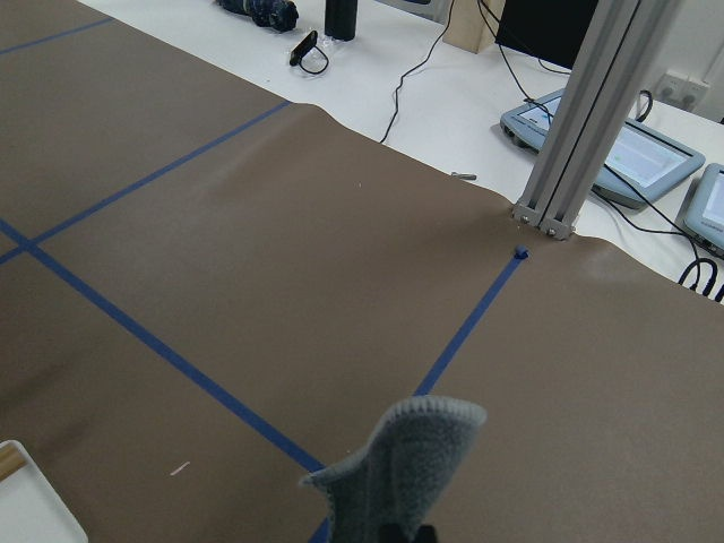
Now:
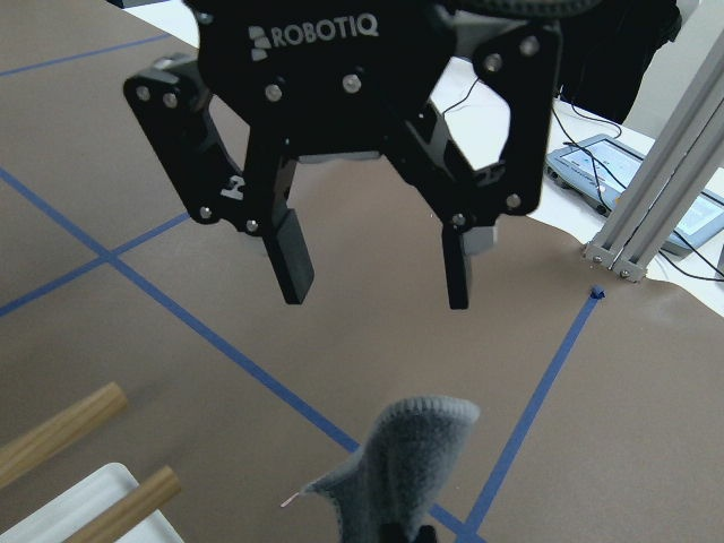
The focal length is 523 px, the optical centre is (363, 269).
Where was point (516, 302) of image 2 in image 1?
[435, 267]
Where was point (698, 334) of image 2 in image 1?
[623, 289]
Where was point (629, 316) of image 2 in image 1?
[552, 274]
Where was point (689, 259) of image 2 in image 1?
[645, 213]
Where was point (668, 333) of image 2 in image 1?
[590, 289]
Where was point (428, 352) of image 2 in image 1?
[337, 321]
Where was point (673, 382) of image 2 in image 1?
[587, 339]
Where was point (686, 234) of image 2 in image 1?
[641, 187]
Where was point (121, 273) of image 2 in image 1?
[39, 260]
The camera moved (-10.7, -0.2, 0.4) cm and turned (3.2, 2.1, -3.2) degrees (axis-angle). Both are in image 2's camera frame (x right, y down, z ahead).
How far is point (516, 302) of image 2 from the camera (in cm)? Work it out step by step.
Match in image 1: (435, 267)
Lens distortion: small
Corrected for the turn = (435, 267) rotated by (-3.2, -2.1, 3.2) degrees = (415, 300)
Disparity in x = 415 - 516 = -101 px
Pixels from centre = 415 - 363 = 52 px
Depth = (focal length · move right - pixels from centre · move ahead) / disparity = (523 · (-10.7) - 52 · 0.4) / (-101) = (-5596.1 - 20.8) / (-101) = -5616.9 / (-101) = 55.6 cm
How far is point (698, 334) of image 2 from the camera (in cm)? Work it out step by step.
Match in image 1: (623, 289)
Lens distortion: small
Corrected for the turn = (623, 289) rotated by (-3.2, -2.1, 3.2) degrees = (598, 332)
Disparity in x = 598 - 698 = -100 px
Pixels from centre = 598 - 363 = 235 px
Depth = (focal length · move right - pixels from centre · move ahead) / disparity = (523 · (-10.7) - 235 · 0.4) / (-100) = (-5596.1 - 94) / (-100) = -5690.1 / (-100) = 56.9 cm
